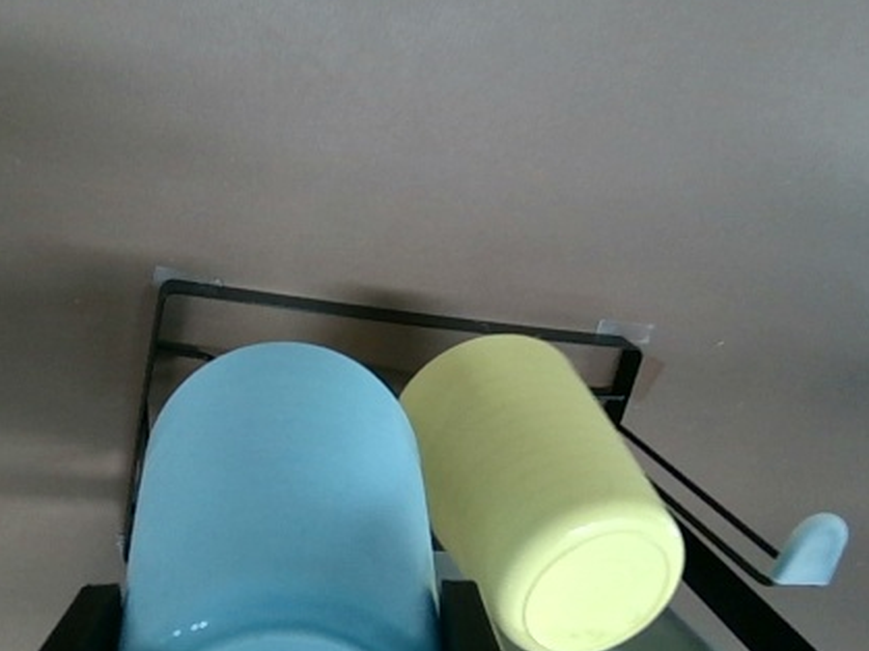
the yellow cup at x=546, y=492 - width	6.5 cm
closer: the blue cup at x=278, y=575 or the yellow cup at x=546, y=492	the blue cup
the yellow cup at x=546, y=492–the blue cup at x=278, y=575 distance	12.4 cm
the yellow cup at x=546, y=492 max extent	10.7 cm
